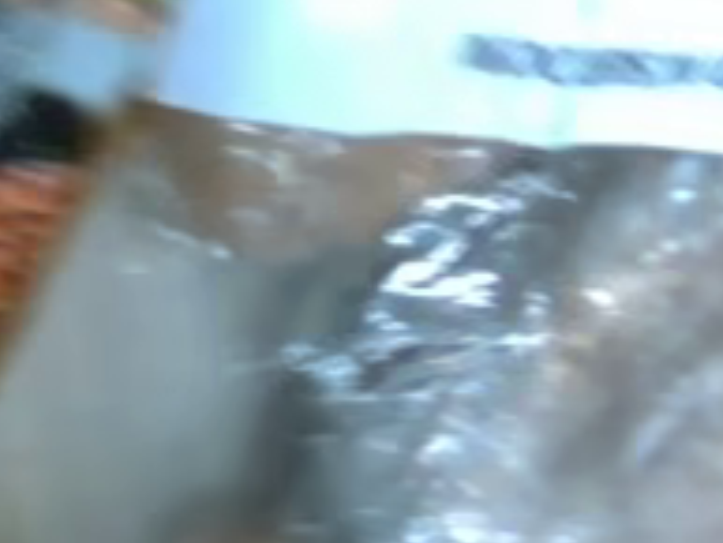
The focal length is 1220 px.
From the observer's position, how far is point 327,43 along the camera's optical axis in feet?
0.264

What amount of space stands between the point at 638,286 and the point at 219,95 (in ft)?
0.132

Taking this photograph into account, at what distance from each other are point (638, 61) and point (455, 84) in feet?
0.050

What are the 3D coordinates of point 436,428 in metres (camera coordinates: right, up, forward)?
(0.005, -0.012, 0.095)

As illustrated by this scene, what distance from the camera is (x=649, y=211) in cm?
10.0

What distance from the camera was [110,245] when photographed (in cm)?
8.0

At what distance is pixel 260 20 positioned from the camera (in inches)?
3.06

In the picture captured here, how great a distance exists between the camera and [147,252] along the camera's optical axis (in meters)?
0.081

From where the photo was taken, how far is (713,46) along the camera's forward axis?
0.313ft

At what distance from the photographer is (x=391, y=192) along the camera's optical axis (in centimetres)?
8.8

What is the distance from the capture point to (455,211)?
0.091 metres

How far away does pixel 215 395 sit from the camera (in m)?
0.086

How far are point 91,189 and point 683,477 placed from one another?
5.9 centimetres

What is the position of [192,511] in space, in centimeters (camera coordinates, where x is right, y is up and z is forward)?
(-1.2, -1.8, 8.7)

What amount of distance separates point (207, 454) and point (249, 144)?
0.023m

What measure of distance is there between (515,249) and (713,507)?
0.033m

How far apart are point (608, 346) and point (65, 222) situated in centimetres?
4.6

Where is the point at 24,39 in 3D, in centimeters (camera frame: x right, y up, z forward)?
(-2.0, 1.4, 7.2)
